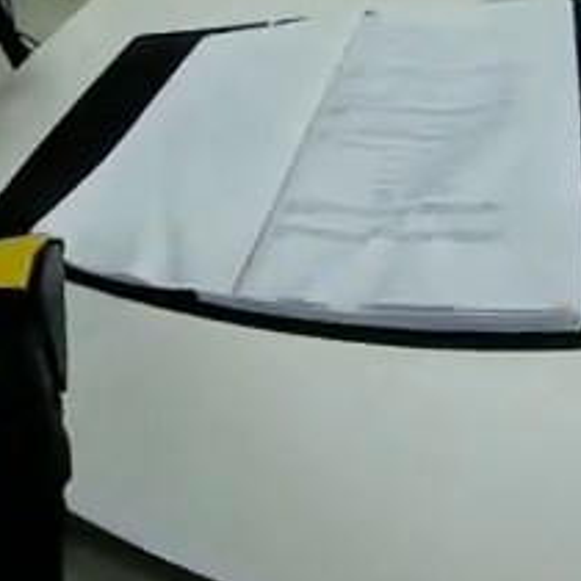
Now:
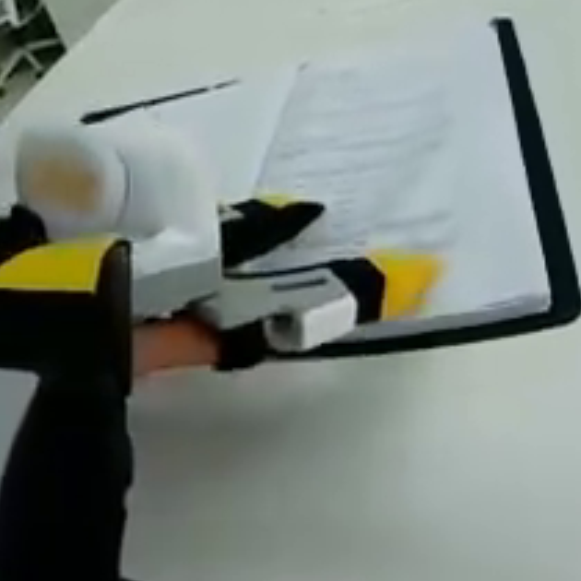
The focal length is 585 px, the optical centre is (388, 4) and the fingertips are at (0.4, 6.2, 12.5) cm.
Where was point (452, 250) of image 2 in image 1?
[495, 245]
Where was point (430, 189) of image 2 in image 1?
[483, 172]
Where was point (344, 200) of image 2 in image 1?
[391, 170]
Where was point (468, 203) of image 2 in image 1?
[520, 195]
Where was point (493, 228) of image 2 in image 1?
[540, 228]
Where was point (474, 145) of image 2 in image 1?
[535, 129]
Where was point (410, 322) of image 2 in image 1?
[441, 318]
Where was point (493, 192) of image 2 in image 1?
[547, 186]
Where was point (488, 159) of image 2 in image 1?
[546, 147]
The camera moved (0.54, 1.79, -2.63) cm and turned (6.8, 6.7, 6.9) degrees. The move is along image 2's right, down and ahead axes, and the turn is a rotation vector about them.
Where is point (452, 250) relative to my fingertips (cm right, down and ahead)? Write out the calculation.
Match in image 1: (495, 245)
Lens distortion: noticeable, but triangulation still works here
With the camera's turn undone = (495, 245) rotated by (-6.8, -6.7, -6.9) degrees = (463, 314)
Disparity in y = 314 − 250 = 64 px
Pixels from centre = 314 − 4 = 310 px
Depth = (focal length × move down − pixels from centre × move ahead) ÷ disparity = (585 × 1.79 − 310 × (-2.63)) ÷ 64 = (1047.15 − (-815.3)) ÷ 64 = 1862.45 ÷ 64 = 29.1 cm
Right of the camera ≈ 3.4 cm
Down from the camera ≈ 13.1 cm
From the fingertips = (right, down, depth) − fingertips = (3.4, 13.1, 29.1) − (0.4, 6.2, 12.5) = (3.0, 6.9, 16.6) cm
Between the fingers? no
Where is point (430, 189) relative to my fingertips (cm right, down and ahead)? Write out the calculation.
Match in image 1: (483, 172)
Lens distortion: small
With the camera's turn undone = (483, 172) rotated by (-6.8, -6.7, -6.9) degrees = (441, 238)
Disparity in y = 238 − 189 = 49 px
Pixels from centre = 238 − 4 = 234 px
Depth = (focal length × move down − pixels from centre × move ahead) ÷ disparity = (585 × 1.79 − 234 × (-2.63)) ÷ 49 = (1047.15 − (-615.42)) ÷ 49 = 1662.57 ÷ 49 = 33.9 cm
Right of the camera ≈ 2.5 cm
Down from the camera ≈ 11.1 cm
From the fingertips = (right, down, depth) − fingertips = (2.5, 11.1, 33.9) − (0.4, 6.2, 12.5) = (2.1, 4.9, 21.4) cm
Between the fingers? no
